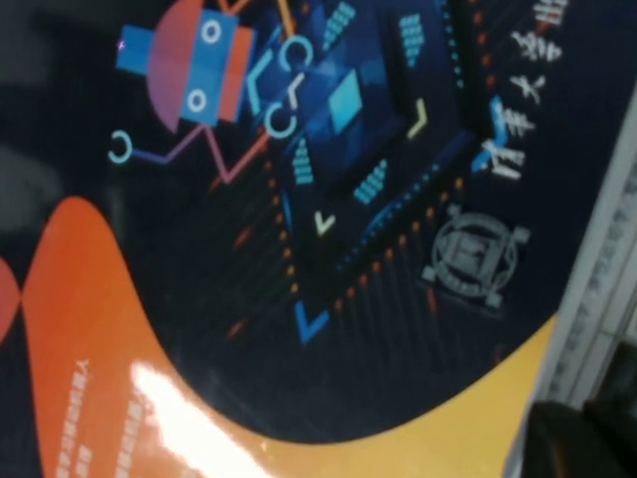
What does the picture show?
A close, tilted view of a glossy dark printed surface with a circuit-like graphic, a robot-like drawing, white Chinese characters, a round emblem and curved orange and yellow areas.

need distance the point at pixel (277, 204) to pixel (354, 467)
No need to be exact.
The distance is about 2 inches.

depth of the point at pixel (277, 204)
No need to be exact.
Depth: 6 inches.

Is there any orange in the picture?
Yes, there is.

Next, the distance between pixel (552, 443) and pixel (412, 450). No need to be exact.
About 2 inches apart.

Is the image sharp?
No, it's somewhat blurry.

